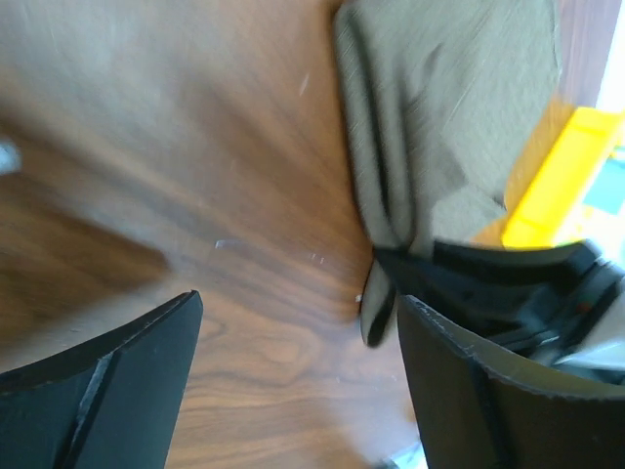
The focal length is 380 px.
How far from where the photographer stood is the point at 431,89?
0.721 feet

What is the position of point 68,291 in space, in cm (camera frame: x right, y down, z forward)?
(-8.1, 1.8, 12.3)

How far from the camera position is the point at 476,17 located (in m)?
0.224

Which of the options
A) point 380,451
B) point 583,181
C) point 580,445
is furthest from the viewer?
point 380,451

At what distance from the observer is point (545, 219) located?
0.500 m

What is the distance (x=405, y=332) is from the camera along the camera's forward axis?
134 mm

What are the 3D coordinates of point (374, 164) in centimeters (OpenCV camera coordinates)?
(3.1, -4.0, 21.1)

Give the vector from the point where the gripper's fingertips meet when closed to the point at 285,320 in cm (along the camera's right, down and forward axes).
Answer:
(-1.2, 2.5, 7.9)

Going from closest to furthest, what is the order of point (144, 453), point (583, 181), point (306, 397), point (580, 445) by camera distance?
point (580, 445), point (144, 453), point (306, 397), point (583, 181)

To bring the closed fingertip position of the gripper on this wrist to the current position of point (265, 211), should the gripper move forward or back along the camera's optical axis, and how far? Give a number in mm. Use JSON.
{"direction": "forward", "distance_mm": 24}

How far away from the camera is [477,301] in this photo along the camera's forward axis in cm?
19.5

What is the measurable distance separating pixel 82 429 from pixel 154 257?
76 mm

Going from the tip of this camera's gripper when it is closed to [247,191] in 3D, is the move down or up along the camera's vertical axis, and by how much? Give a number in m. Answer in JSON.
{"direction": "up", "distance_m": 0.044}

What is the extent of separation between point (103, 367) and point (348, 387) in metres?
0.310

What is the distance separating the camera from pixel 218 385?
20.6 cm

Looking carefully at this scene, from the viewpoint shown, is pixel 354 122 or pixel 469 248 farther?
pixel 469 248

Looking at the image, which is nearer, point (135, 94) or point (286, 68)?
point (135, 94)

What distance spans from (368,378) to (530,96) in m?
0.322

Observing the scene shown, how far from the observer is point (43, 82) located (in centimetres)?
9.4

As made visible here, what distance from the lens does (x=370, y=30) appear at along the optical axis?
6.40 inches

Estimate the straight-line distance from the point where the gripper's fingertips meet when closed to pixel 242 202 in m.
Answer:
0.047

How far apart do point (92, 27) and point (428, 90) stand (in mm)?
173

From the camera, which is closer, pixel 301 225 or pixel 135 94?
pixel 135 94

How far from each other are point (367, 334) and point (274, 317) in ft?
0.380

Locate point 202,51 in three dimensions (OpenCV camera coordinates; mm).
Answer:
(-37, -59, 120)

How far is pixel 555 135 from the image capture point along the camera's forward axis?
1.685ft

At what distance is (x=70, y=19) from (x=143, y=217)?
0.060 m
